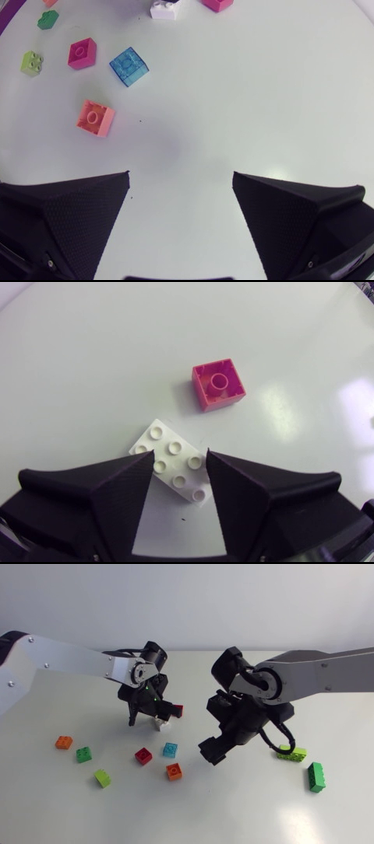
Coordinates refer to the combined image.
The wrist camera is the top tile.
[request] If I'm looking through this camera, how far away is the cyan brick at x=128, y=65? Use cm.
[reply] 16.8 cm
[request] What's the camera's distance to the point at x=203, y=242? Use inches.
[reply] 6.9 in
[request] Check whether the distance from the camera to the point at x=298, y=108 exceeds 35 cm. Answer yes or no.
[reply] No
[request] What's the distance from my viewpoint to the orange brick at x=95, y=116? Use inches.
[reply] 6.8 in
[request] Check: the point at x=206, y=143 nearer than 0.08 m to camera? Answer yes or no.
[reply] No
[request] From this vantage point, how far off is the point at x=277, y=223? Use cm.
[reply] 6.6 cm
